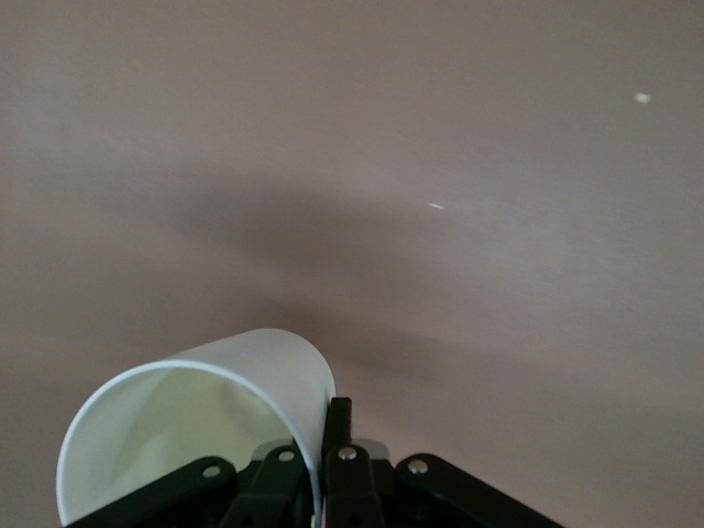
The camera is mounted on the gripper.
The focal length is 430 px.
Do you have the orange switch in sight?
No
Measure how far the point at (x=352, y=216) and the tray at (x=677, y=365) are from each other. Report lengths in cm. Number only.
Can't see any tray
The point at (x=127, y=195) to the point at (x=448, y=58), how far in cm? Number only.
21.6
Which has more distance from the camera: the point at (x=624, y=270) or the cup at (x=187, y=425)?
point at (x=624, y=270)
